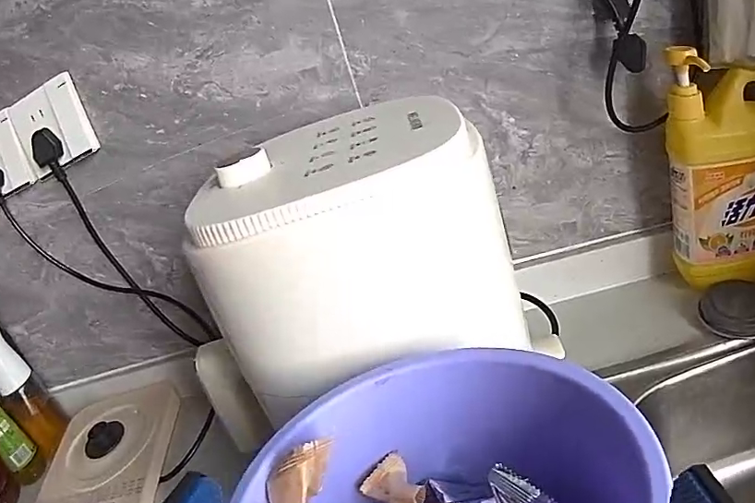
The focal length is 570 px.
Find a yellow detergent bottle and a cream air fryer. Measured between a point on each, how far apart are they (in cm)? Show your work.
Yellow detergent bottle: at (733, 145), depth ≈ 44.3 cm
Cream air fryer: at (349, 245), depth ≈ 29.8 cm
Offset in the image plane ≈ 32.7 cm
Depth offset = 44.3 - 29.8 = 14.5 cm
Straight-line distance = sqrt(offset in the image plane^2 + depth offset^2) = sqrt(32.7^2 + 14.5^2) = 35.8 cm
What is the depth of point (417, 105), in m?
0.396
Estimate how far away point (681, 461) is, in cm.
51.6
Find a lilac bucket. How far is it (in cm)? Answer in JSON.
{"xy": [472, 408], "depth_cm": 30.1}
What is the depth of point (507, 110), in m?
0.495
